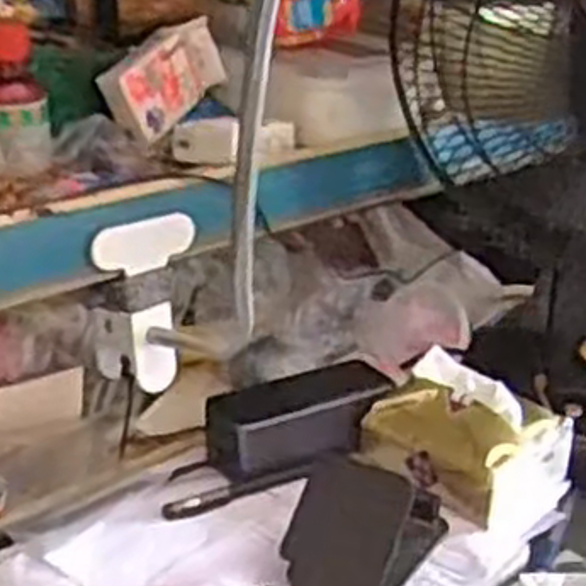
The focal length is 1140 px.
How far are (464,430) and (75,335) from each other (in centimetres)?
31.2

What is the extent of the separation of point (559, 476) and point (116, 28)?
1.647 feet

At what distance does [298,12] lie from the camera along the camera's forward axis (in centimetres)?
82.8

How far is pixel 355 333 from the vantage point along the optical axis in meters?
0.954

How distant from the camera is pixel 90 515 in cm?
72.1

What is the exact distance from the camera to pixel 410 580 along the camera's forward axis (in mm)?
670

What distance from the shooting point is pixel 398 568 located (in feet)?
2.203

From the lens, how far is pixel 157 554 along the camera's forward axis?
0.683m

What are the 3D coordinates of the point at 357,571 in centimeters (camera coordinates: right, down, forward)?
(3.6, 15.6, 63.1)

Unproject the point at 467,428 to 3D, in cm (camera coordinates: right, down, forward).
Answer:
(11.5, 9.0, 74.0)

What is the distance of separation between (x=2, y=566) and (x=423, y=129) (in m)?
0.404

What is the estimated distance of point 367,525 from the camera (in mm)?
637

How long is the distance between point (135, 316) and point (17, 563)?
6.36 inches

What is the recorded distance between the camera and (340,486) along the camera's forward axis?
0.647 meters

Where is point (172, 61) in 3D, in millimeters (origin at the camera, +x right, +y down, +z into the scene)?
(-83, -163, 831)

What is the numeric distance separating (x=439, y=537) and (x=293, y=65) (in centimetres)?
35.1

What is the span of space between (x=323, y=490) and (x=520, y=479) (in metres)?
0.154

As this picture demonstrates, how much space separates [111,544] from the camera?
2.268 ft
